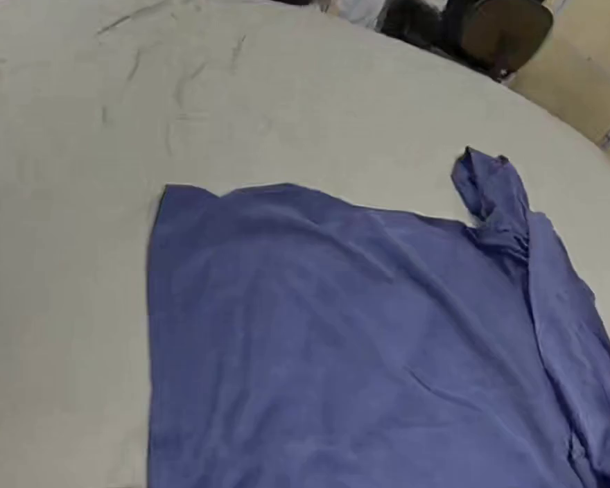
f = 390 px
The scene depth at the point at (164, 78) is 48.8 centimeters.
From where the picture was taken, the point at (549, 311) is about 39.2 centimeters away.
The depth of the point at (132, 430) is 20.8 centimeters.
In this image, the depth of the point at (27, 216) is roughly 28.6 centimeters.
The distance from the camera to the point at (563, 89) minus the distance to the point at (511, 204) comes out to 139.7 centimeters.
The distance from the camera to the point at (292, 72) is 60.4 centimeters.
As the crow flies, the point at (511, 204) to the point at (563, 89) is 204.4 centimeters.
